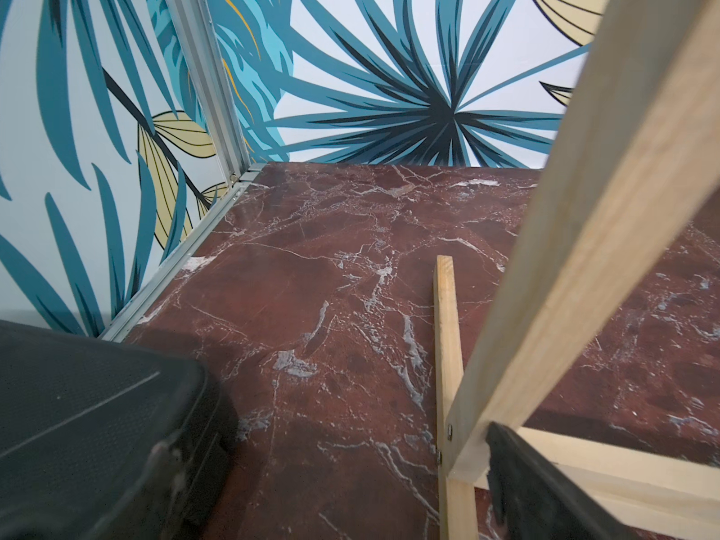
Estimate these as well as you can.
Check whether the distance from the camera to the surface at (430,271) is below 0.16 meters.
Nope.

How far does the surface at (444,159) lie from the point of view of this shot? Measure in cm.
42.8 centimeters.

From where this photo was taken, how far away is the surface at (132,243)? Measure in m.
0.317 meters.

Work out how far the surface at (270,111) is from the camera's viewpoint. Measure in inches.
16.7 inches.

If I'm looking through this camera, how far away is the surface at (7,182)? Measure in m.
0.207 meters.

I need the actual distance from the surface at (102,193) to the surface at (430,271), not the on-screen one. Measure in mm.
321 millimeters.

